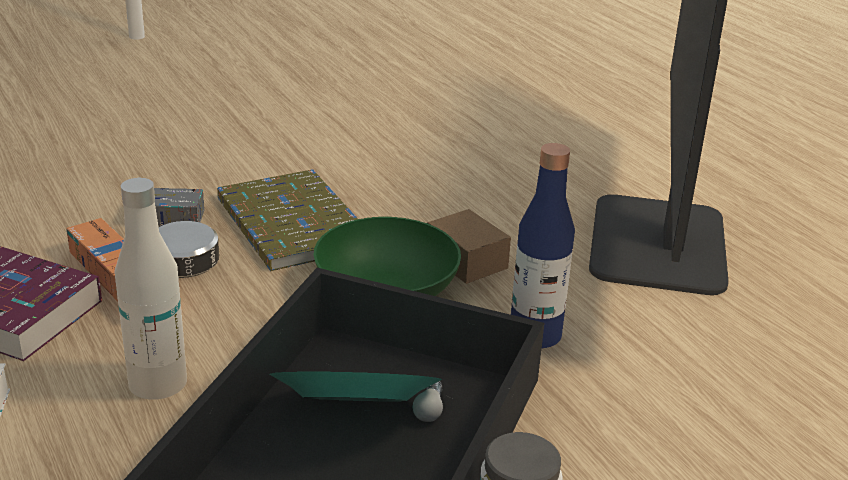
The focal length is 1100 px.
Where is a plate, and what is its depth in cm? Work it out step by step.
Location: (355, 385)
Edges: (290, 386), (428, 386)
Size in the image = 428 - 290 = 138 px
Physical size ~ 13.1 cm
Distance = focal length * physical size / size in the image = 1100 * 13.1 / 138 = 104.4 cm
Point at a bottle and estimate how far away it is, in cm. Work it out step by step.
Location: (545, 248)
Edges: (518, 241), (572, 248)
Size in the image = sqrt((572 - 518)**2 + (248 - 241)**2) = 54 px
Physical size ~ 5.7 cm
Distance = focal length * physical size / size in the image = 1100 * 5.7 / 54 = 116.1 cm
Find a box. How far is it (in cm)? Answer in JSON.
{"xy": [476, 244], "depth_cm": 132.0}
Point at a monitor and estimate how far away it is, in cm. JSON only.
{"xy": [644, 221], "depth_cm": 146.1}
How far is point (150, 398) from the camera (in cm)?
111.8
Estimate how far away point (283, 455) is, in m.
1.05
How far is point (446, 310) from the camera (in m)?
1.16
